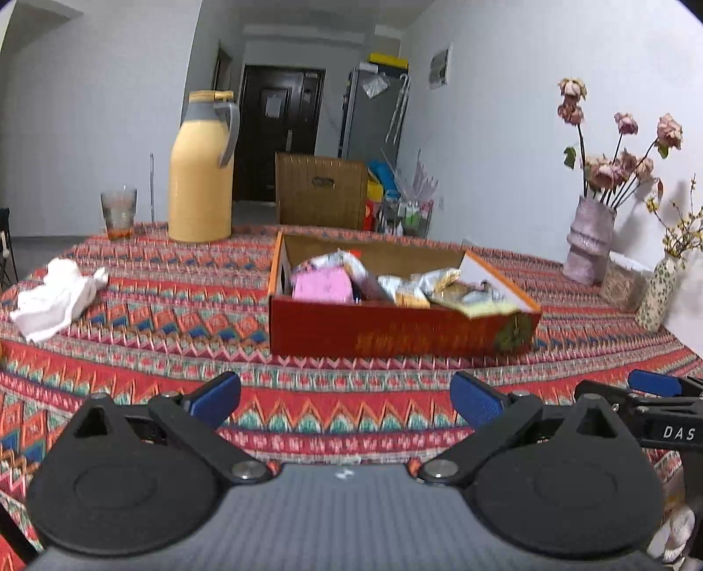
Locate a yellow flask and estimate the distance from the camera (cm). (202,175), 55.4 cm
Compute the depth of the pink packet in camera coordinates. 35.2 cm
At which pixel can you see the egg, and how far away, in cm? can't see any egg
Point to the patterned tablecloth, then give the depth in cm. (175,316), 36.1 cm
